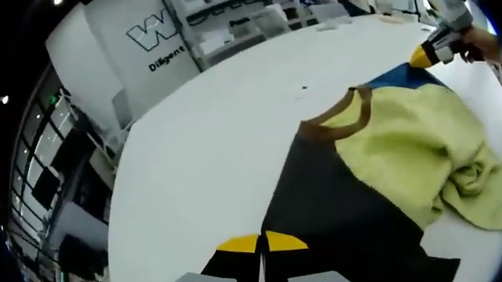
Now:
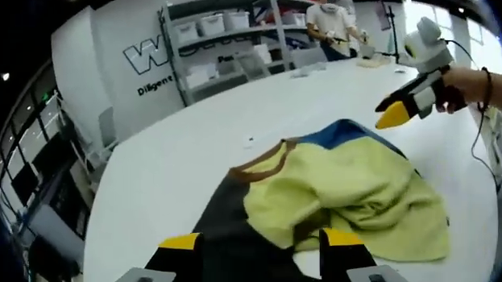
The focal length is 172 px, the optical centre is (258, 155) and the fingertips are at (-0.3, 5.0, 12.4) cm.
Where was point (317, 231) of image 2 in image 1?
[438, 200]
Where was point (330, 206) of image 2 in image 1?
[456, 167]
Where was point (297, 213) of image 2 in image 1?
[434, 177]
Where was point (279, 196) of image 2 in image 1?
[389, 155]
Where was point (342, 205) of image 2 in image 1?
[462, 165]
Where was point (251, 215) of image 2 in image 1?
[368, 183]
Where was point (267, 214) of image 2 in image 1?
[390, 181]
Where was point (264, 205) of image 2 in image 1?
[375, 168]
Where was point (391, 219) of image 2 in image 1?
[483, 182]
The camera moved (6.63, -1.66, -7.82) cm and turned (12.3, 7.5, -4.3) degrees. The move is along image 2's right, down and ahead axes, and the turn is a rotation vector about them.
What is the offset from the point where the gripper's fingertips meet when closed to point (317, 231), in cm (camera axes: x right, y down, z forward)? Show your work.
In image 1: (438, 200)
Lens distortion: too large to triangulate
Depth by eye ≈ 16.9 cm
Right of the camera ≈ 6.5 cm
Down from the camera ≈ 8.4 cm
Offset = (right, down, depth) - fingertips = (6.5, 8.4, 16.9) - (-0.3, 5.0, 12.4) = (6.8, 3.4, 4.5) cm
Between the fingers? no
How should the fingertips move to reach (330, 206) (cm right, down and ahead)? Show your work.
In image 1: (456, 167)
Lens distortion: too large to triangulate
Depth by eye ≈ 15.4 cm
Right of the camera ≈ 7.2 cm
Down from the camera ≈ 5.1 cm
Offset = (right, down, depth) - fingertips = (7.2, 5.1, 15.4) - (-0.3, 5.0, 12.4) = (7.5, 0.1, 3.0) cm
Between the fingers? no
